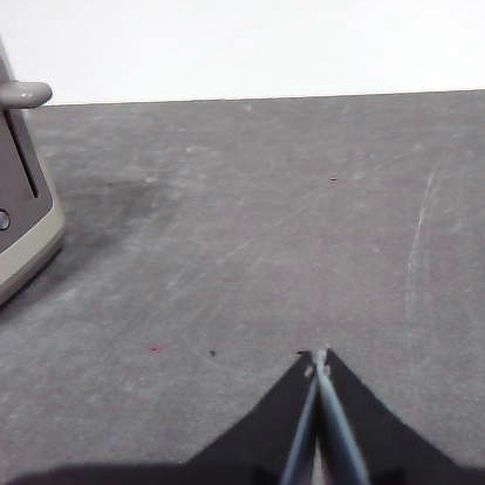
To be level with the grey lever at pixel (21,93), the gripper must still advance 24.0 centimeters.
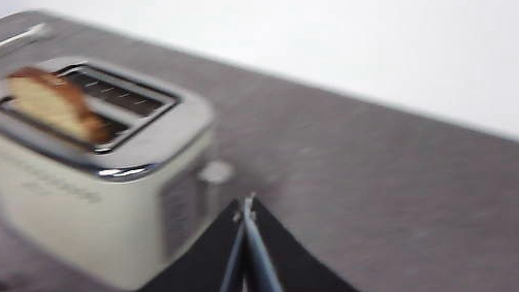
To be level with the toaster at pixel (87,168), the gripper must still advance 26.3 centimeters.
